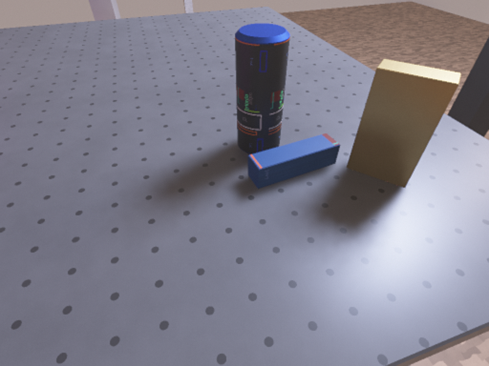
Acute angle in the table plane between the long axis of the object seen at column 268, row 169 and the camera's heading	65 deg
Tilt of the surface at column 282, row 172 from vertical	0 deg
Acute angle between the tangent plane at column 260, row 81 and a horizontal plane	90 deg
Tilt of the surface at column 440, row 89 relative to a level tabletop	90 deg
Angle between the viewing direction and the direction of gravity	47 deg
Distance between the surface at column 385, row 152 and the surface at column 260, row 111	5 inches
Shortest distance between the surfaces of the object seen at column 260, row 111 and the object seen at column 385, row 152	3 inches
